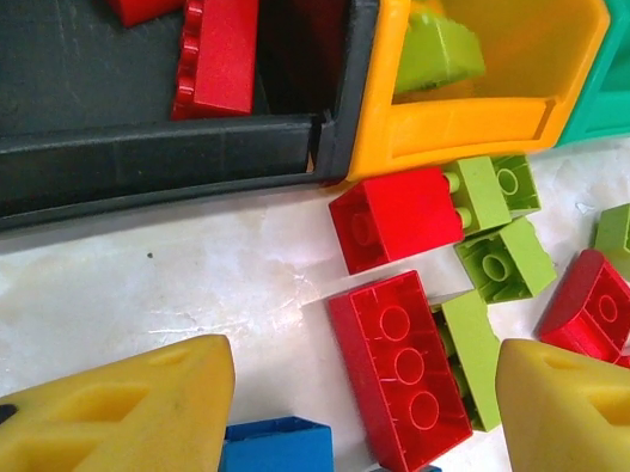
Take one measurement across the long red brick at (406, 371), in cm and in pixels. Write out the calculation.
Real size ≈ 3.8 cm
Edge pixels: (353, 391), (447, 357)
Size in pixels = √((447 − 353)² + (391 − 357)²) = 100 px
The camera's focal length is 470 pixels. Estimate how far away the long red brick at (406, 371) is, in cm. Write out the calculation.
Depth = focal length × real size / size in pixels = 470 × 3.8 / 100 = 17.9 cm
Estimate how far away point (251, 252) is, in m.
0.179
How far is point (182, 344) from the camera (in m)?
0.085
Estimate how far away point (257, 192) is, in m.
0.159
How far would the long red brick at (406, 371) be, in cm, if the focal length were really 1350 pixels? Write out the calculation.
Depth = focal length × real size / size in pixels = 1350 × 3.8 / 100 = 51.3 cm
